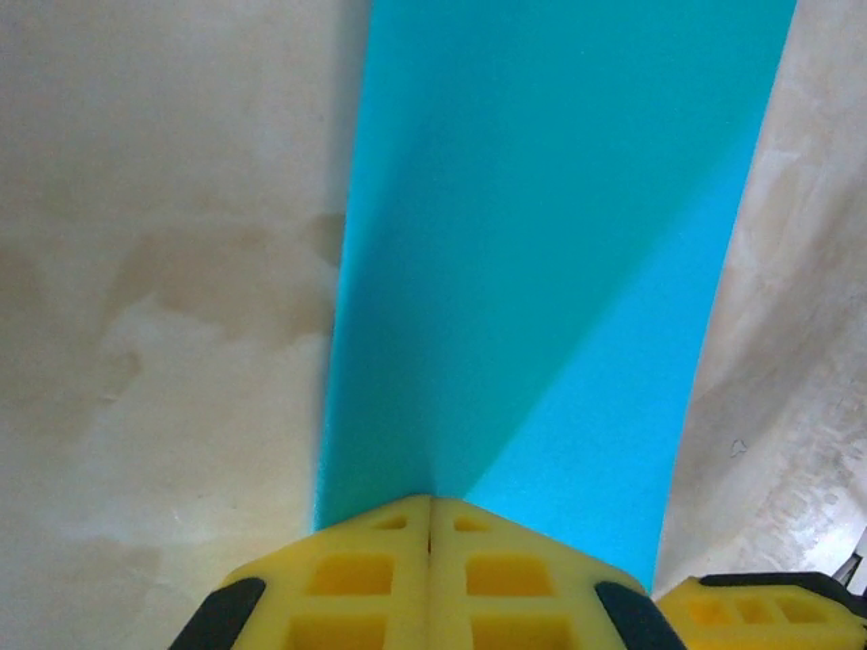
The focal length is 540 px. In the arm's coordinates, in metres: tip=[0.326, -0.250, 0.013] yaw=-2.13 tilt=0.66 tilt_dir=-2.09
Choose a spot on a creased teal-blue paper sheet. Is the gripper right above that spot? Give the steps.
Creased teal-blue paper sheet: at (556, 148)
Going straight down, the gripper lands at: (424, 519)
Offset right in the picture ≈ 0.026 m
Offset up in the picture ≈ 0.061 m
Picture right, in the arm's axes = (cos(yaw), sin(yaw)) = (cos(-2.13), sin(-2.13)) = (-0.531, -0.848)
Picture up, in the arm's axes = (-sin(yaw), cos(yaw)) = (0.848, -0.531)
Move = offset right × picture right + offset up × picture up = 0.026 × (-0.531, -0.848) + 0.061 × (0.848, -0.531) = (0.038, -0.054) m
New position = tip + move = (0.326, -0.250) + (0.038, -0.054) = (0.364, -0.304) m
Distance to move = √(0.038² + (-0.054)²) = 0.066 m
Lined up (within 0.02 m)? 0.066 ≥ 0.02, so no
